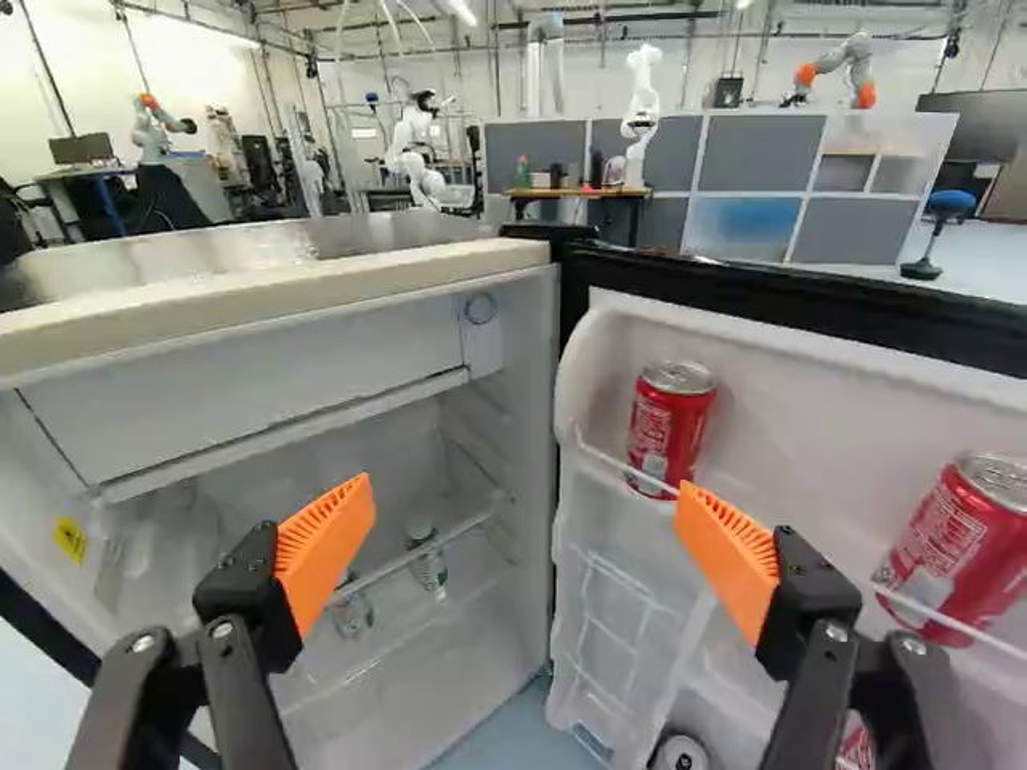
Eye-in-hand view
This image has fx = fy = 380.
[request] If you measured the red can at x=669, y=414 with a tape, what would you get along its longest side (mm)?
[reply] 88 millimetres
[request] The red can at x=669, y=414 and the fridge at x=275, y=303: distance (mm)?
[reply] 273 millimetres
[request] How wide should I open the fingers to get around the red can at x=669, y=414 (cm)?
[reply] 5.0 centimetres
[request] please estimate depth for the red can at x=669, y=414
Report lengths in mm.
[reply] 270 millimetres
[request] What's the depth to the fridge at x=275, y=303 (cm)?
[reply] 24.6 centimetres
